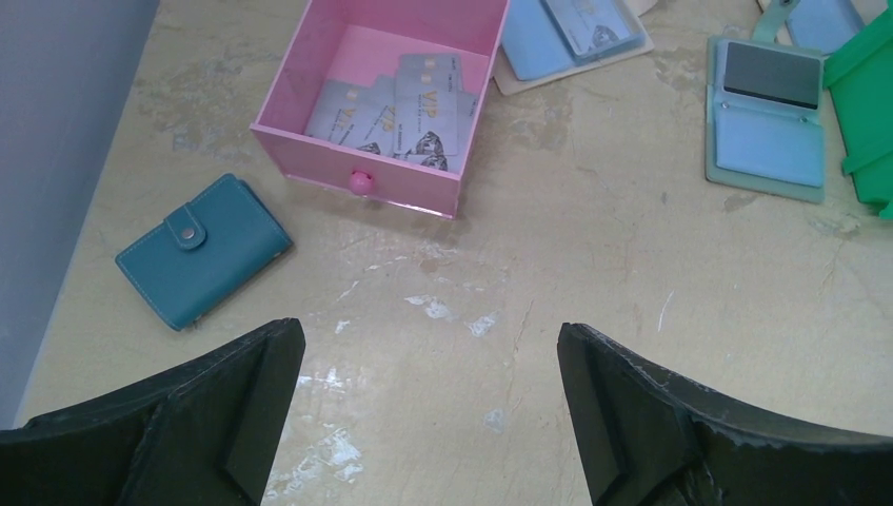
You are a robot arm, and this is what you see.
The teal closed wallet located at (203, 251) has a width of 3.0in.
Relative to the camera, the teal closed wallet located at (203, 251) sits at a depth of 13.2in.
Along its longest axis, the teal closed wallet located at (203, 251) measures 4.2in.
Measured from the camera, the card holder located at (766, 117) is 16.0in away.
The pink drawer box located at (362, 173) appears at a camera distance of 13.2in.
